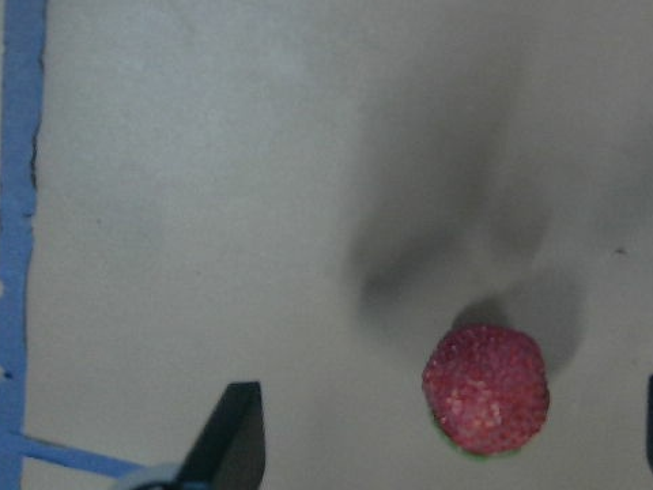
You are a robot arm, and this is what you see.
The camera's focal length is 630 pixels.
By how much, and which way, is the strawberry off to the side of the gripper? (Unit: inches)
=> right: 0.3
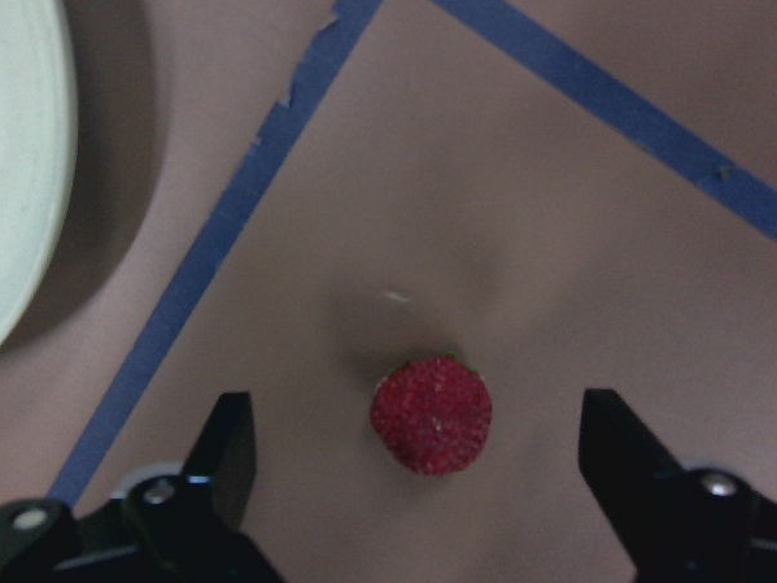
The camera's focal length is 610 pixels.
By how much, and which way, is the plate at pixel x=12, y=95 off to the side of the gripper? (Unit: inches)
=> left: 3.9
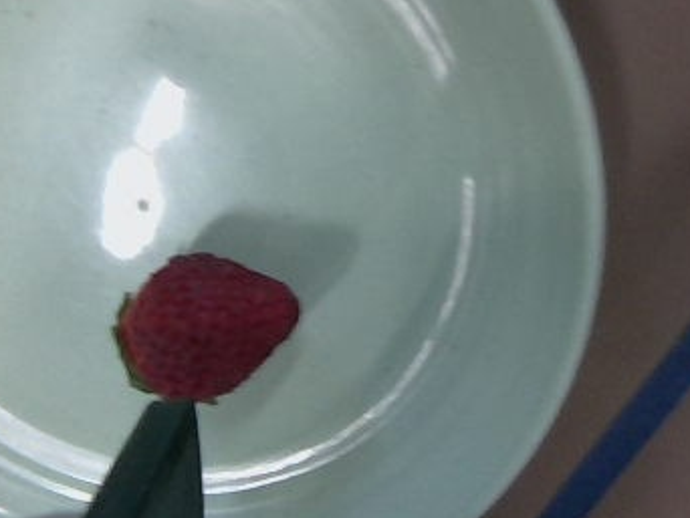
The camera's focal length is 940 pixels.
By how much, and which way, is the strawberry off to the side of the gripper? (Unit: inches)
=> left: 2.1
